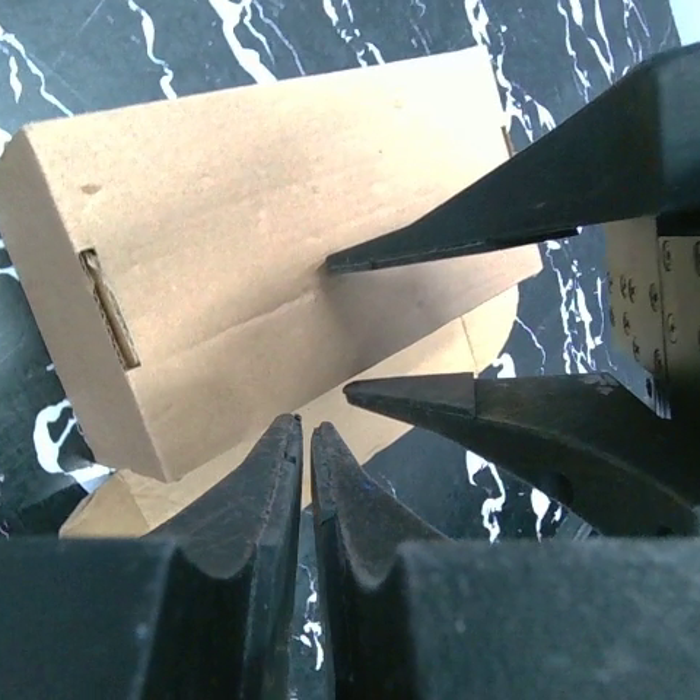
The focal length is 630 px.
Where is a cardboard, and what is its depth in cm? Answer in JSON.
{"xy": [177, 204], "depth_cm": 16.1}
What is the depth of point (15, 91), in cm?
18.5
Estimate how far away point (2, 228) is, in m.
0.176
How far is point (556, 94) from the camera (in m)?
0.368
